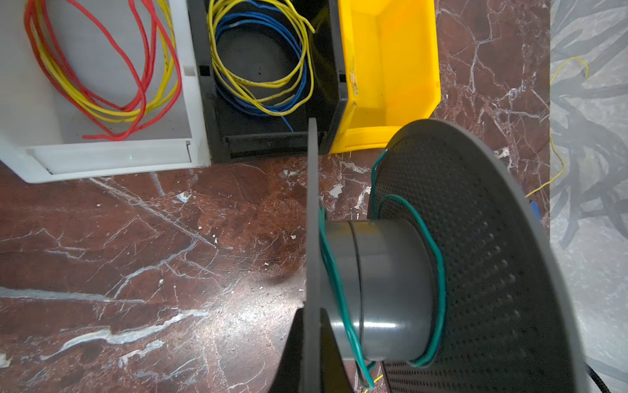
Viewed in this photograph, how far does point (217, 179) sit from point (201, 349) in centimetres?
16.7

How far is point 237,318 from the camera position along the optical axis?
24.4cm

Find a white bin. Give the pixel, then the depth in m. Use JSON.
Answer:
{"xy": [102, 159], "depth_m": 0.164}

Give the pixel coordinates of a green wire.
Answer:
(336, 289)

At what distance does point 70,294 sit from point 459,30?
598 mm

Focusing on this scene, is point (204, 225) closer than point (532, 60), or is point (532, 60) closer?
point (204, 225)

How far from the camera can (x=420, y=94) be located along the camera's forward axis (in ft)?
0.847

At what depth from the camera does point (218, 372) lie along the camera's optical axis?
23.8cm

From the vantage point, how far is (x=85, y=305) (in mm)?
194

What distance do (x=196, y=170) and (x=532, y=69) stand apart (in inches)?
26.22

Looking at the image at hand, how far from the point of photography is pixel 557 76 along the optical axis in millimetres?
534

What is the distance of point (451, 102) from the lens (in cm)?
36.9

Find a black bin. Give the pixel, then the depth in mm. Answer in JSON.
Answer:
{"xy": [203, 85], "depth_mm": 152}

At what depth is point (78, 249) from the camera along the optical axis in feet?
0.625

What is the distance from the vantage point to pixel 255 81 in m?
0.239

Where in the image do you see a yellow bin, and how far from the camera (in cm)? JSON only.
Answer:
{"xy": [427, 67], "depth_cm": 24.7}

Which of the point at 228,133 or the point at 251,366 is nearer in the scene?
the point at 228,133

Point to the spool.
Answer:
(476, 272)

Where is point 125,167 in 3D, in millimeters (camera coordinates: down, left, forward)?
(-21, 148, 174)

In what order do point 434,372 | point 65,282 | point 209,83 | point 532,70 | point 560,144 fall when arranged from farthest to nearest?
point 560,144 → point 532,70 → point 65,282 → point 209,83 → point 434,372

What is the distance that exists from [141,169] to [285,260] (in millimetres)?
164

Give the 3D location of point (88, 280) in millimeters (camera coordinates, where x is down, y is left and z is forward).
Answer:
(69, 198, 193)
